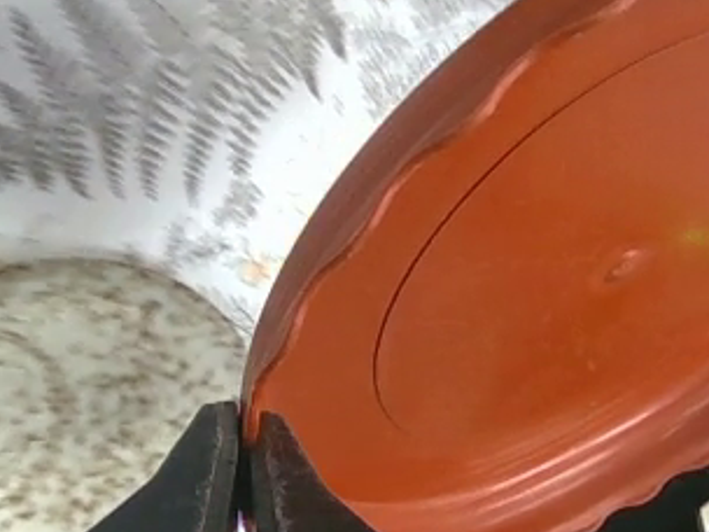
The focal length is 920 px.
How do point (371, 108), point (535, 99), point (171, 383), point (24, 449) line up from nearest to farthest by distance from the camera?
point (535, 99), point (24, 449), point (171, 383), point (371, 108)

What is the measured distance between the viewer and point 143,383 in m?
0.32

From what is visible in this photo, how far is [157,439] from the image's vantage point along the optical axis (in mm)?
330

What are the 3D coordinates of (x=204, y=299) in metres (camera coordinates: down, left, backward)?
(0.012, 0.054, -0.324)

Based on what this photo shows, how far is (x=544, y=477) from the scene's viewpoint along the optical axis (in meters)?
0.22

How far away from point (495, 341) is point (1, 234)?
168mm

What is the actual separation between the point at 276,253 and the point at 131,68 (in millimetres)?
97

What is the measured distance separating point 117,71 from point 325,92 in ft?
0.30

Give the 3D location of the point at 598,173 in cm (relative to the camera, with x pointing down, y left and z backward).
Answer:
(-1.5, -4.0, -15.6)

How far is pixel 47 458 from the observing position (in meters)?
0.30

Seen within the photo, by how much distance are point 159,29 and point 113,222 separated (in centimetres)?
6.5

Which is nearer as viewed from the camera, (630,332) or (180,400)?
(630,332)

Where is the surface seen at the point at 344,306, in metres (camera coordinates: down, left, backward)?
(0.007, 0.002, -0.145)

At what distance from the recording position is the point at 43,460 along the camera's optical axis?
29.7 cm

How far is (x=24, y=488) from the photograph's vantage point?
29.4 cm

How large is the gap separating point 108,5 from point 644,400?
19.2cm

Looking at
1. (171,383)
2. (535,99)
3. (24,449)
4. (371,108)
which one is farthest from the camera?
(371,108)

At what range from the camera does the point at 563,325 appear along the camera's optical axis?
0.18 metres

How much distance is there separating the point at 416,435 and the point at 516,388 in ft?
0.08

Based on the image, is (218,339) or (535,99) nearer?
(535,99)

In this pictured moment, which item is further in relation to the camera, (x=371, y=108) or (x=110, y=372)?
(x=371, y=108)

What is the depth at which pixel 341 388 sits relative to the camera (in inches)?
6.32

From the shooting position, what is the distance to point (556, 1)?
0.12 meters
